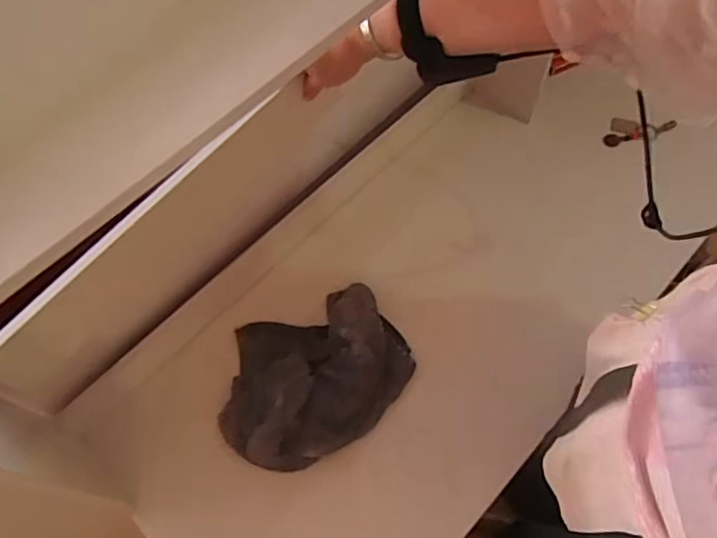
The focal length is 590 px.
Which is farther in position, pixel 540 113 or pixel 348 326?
pixel 540 113

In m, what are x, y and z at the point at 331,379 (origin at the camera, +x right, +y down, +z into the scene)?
(-0.031, 0.124, 0.665)

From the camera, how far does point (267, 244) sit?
781 mm

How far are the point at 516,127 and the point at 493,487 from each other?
512mm

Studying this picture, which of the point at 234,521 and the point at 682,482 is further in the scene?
the point at 234,521

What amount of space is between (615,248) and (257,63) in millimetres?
545

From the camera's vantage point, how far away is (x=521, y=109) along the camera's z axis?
0.884 meters

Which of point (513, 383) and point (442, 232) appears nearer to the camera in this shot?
point (513, 383)

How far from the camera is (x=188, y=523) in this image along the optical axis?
2.076 ft

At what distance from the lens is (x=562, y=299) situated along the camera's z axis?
2.525 feet

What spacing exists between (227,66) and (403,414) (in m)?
0.423

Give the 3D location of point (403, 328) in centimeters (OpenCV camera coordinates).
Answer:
(5.7, 7.5, 74.7)

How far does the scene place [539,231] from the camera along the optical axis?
2.711 ft

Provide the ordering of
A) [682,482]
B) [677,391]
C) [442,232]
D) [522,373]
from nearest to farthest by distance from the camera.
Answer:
1. [682,482]
2. [677,391]
3. [522,373]
4. [442,232]

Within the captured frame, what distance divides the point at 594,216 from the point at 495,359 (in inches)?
10.44

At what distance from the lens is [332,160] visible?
810 millimetres

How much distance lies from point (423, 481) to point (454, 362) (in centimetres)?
14.3

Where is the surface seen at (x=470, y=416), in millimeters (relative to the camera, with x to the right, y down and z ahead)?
(127, 168, 676)

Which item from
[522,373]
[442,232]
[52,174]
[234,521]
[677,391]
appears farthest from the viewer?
[442,232]

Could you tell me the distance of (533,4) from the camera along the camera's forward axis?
0.410 m

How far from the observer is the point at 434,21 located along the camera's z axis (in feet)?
1.489

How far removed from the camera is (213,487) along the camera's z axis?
0.652 metres

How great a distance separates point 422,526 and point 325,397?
17.5 cm
